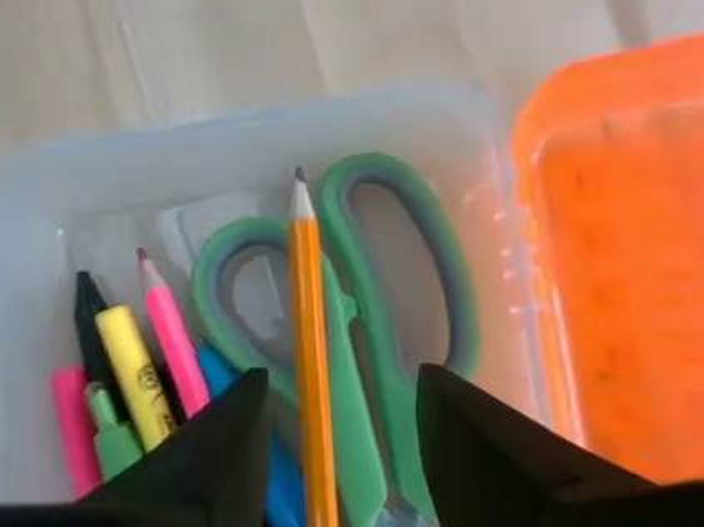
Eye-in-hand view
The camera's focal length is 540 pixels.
how far is the pink pen seen at (x=163, y=310) away from the gripper tips
Answer in cm. Number only.
Answer:
5.6
As viewed from the wrist camera, by how much is the blue pen seen at (x=285, y=492) above or below the gripper's line (cm)? Number only. Count down as positive.
Answer:
+4.1
In the wrist cam view, is the orange pencil up or down from where the gripper points, and by how much (cm)? Number only. Positive means down.
Answer:
-1.0
To grab the blue pen seen at (x=285, y=492), do I steer left or right?
Answer:
left
